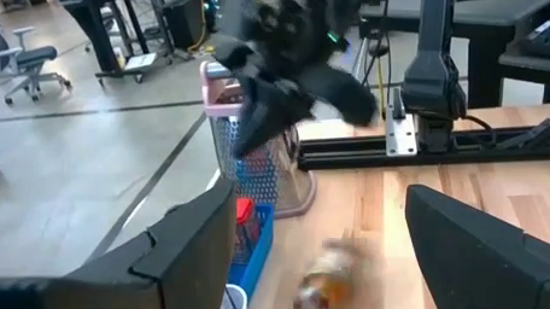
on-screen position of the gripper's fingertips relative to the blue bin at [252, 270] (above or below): above
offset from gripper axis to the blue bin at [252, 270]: 53mm to the left, then 270mm down
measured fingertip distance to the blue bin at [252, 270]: 403mm
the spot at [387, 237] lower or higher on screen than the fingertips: lower
